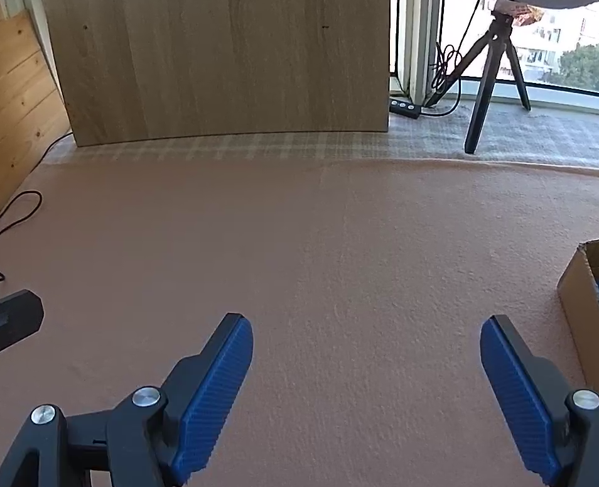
distance camera to the spot at (440, 46)	49 centimetres
distance camera to the cardboard box located at (583, 304)	26 centimetres
distance camera to the pink-covered tabletop located at (363, 235)	39 centimetres
distance camera to the spot at (399, 249)	38 centimetres
distance camera to the spot at (366, 187)	44 centimetres
